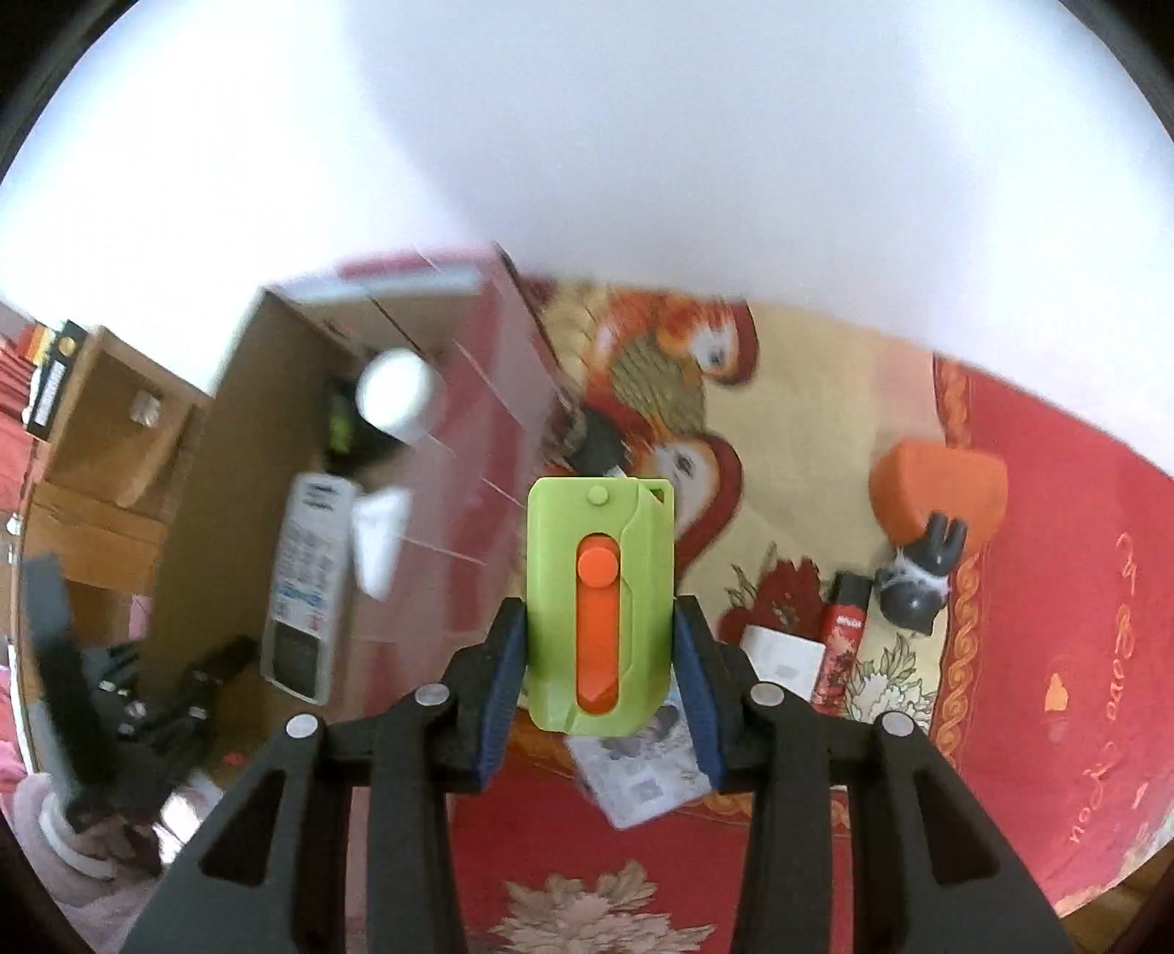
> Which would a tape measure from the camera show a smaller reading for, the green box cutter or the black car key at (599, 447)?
The green box cutter.
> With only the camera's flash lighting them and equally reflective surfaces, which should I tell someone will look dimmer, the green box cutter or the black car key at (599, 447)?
The black car key.
